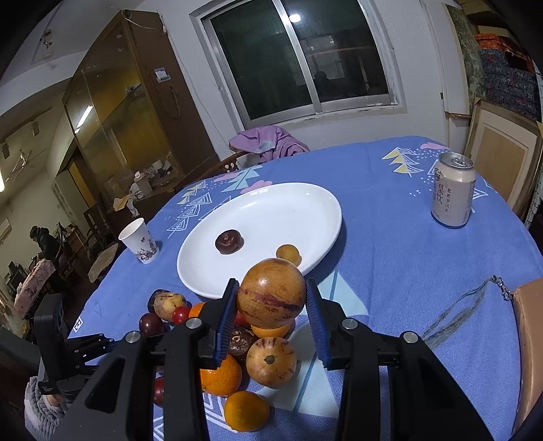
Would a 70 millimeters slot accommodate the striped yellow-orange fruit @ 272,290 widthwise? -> Yes
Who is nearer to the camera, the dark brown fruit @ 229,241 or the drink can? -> The drink can
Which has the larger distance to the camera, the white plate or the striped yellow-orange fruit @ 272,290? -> The white plate
